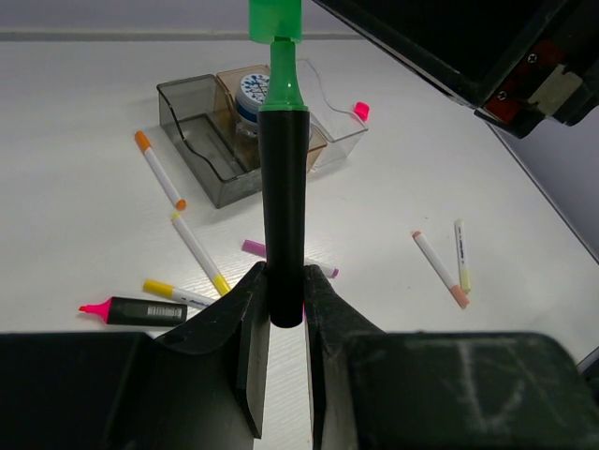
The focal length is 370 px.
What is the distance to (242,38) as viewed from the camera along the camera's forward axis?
644 millimetres

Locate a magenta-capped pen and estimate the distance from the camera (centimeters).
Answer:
[253,247], 44.2 centimeters

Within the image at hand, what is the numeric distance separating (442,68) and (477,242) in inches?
22.07

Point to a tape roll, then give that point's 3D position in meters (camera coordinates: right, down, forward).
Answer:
[255, 89], at (-0.062, -0.185, 0.479)

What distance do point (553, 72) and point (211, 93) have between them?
1.554 ft

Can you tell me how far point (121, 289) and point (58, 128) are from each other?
22.5 cm

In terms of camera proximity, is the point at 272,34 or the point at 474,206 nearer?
the point at 272,34

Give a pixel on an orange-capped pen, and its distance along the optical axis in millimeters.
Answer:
(159, 169), 456 millimeters

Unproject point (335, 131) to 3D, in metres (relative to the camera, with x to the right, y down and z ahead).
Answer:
(0.055, -0.161, 0.600)

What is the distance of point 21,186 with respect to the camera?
39.4 centimetres

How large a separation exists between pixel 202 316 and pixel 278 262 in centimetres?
4.2

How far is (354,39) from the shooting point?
2.492ft

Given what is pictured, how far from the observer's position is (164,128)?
0.487 metres

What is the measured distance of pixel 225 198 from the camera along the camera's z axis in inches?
17.49

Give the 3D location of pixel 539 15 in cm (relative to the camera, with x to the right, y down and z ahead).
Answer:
(4.8, -4.3, 7.3)

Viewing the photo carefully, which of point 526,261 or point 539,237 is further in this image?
point 539,237

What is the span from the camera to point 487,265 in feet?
1.843

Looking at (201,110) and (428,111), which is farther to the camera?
(428,111)

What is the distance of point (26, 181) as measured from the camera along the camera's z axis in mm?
398

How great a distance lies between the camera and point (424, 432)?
0.097ft

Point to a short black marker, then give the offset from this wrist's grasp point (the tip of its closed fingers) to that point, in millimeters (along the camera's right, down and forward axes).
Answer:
(284, 187), offset (0, -30, -34)
